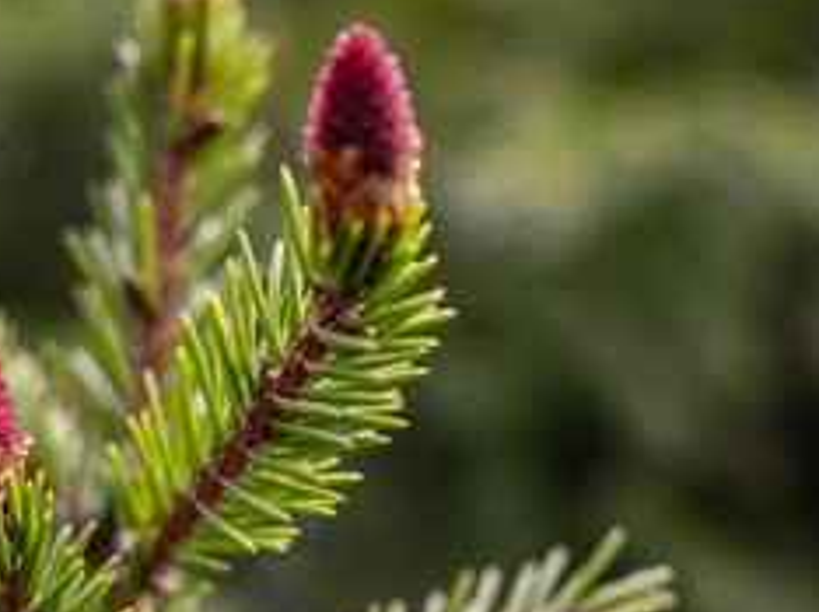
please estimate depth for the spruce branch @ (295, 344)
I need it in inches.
13.7 inches

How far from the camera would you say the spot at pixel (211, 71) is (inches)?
16.7 inches

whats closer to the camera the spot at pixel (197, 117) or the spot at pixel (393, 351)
the spot at pixel (393, 351)

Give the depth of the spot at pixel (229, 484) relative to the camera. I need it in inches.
14.4 inches

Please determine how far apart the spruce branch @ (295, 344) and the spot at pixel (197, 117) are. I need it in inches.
3.5 inches

